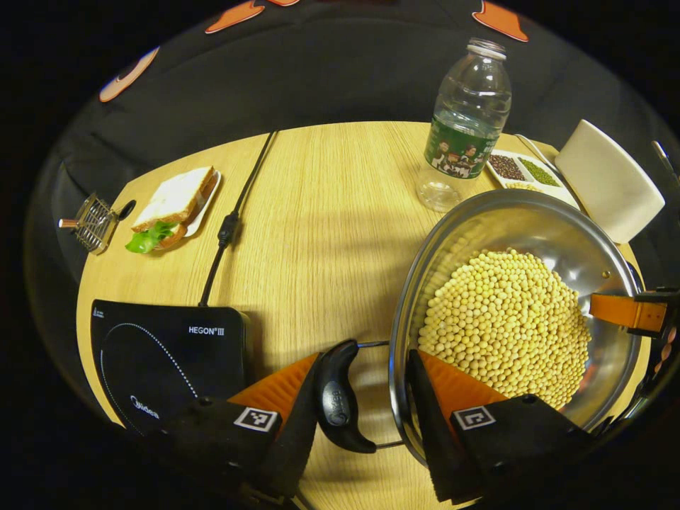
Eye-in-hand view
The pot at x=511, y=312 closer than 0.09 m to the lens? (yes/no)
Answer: No
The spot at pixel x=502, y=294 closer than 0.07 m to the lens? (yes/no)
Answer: No
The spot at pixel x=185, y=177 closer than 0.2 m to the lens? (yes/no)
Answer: No
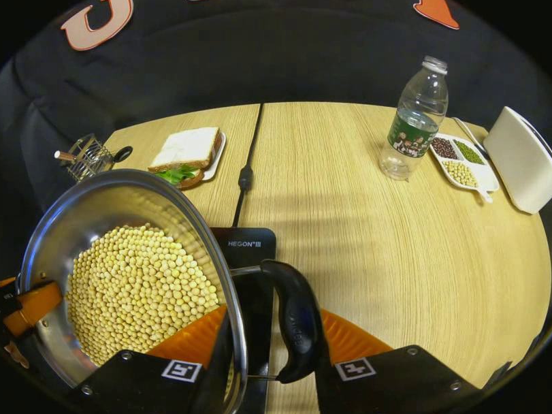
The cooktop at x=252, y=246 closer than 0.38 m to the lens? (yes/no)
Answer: Yes
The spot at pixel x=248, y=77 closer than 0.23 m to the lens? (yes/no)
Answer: No
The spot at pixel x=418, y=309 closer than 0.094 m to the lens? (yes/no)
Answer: No
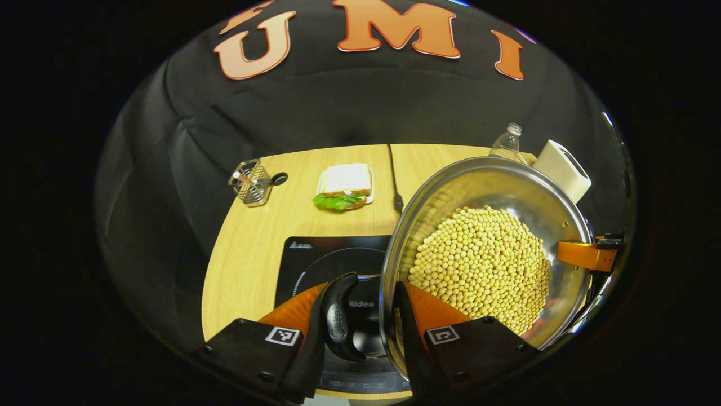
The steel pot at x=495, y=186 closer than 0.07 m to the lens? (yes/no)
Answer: No
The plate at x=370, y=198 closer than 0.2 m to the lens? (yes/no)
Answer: No
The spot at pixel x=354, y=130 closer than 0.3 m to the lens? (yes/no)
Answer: No
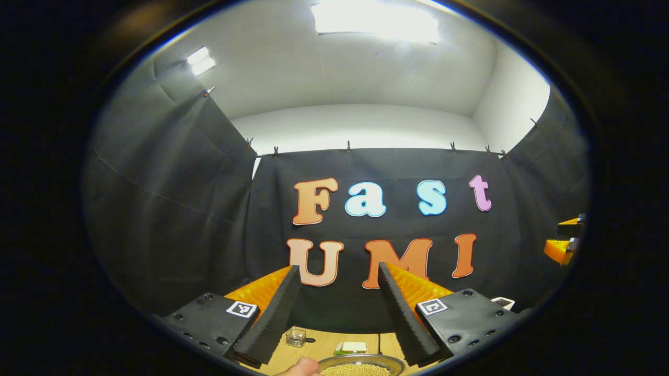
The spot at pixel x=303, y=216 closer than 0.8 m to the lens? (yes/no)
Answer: Yes
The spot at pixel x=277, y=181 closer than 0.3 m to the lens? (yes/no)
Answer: No
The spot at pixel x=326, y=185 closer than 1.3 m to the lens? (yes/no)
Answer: Yes
